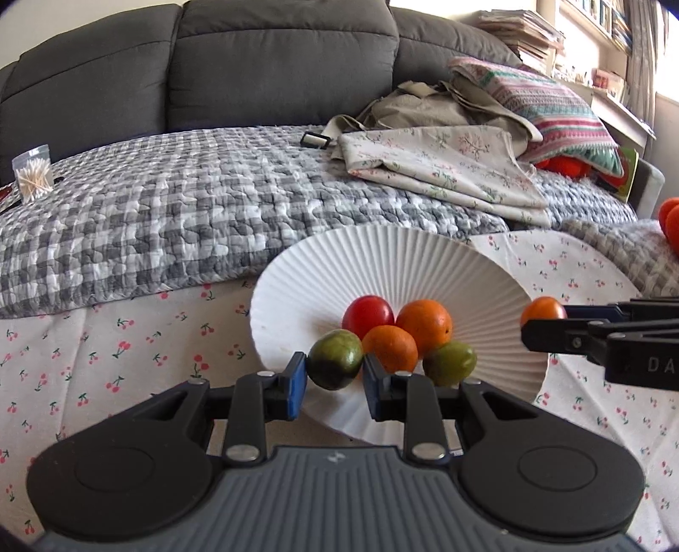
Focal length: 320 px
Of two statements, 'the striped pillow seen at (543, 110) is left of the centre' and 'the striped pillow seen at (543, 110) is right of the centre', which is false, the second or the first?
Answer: the first
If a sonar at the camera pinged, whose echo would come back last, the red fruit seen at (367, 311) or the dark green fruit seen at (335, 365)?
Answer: the red fruit
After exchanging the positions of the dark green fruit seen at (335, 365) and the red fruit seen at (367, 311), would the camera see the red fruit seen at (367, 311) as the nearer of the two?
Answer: yes
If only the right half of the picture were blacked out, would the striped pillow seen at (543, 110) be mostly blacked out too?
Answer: yes
